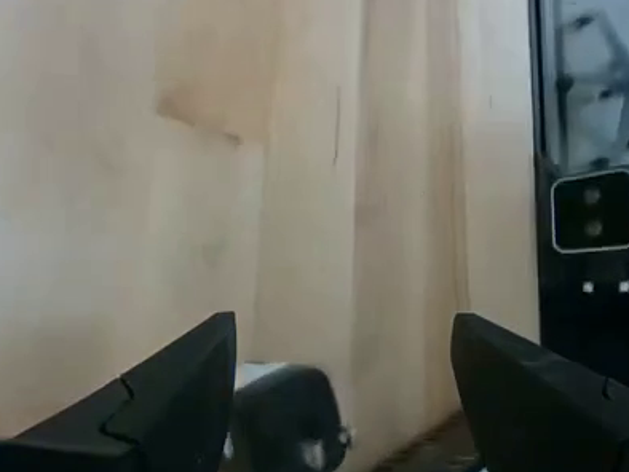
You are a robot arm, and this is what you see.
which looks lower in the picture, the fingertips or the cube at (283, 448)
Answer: the cube at (283, 448)
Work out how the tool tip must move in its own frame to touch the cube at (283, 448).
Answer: 1.5 centimetres to the left, 5.6 centimetres down, 3.0 centimetres forward
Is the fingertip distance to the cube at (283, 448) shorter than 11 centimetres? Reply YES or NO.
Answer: YES
